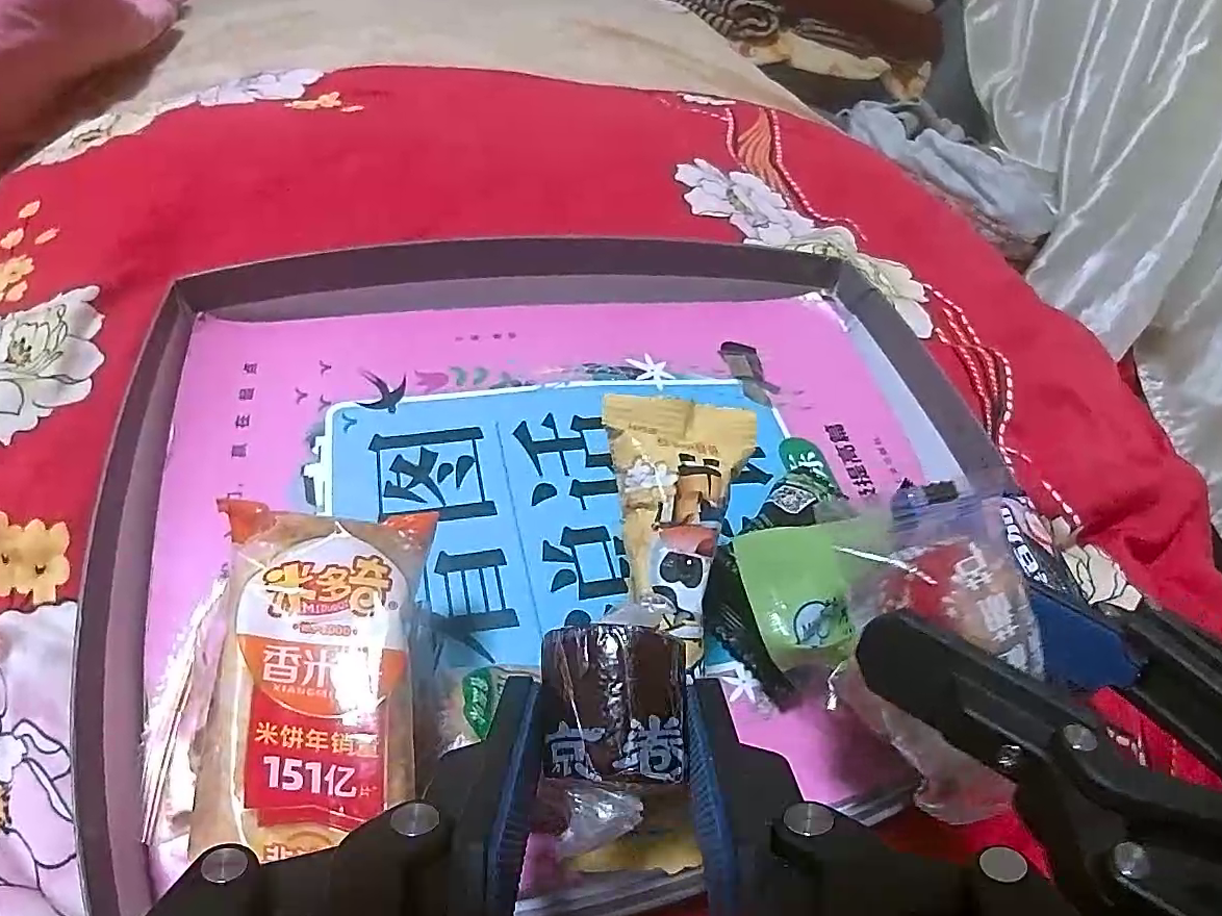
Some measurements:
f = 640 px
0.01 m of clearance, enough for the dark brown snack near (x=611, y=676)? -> No
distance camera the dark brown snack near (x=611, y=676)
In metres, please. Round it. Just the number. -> 0.11
